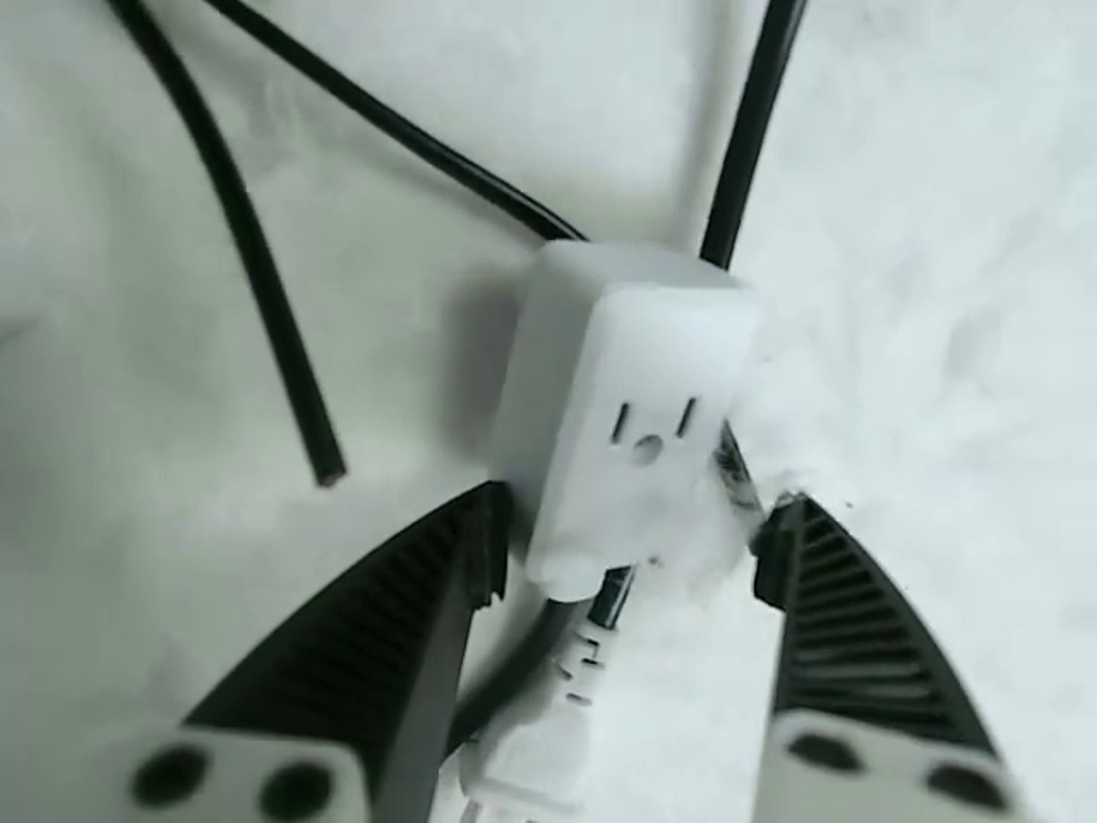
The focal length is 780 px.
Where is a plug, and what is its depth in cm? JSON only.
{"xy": [635, 335], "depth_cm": 10.6}
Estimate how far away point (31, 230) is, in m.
0.133
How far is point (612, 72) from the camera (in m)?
0.123
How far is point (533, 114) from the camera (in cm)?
12.5
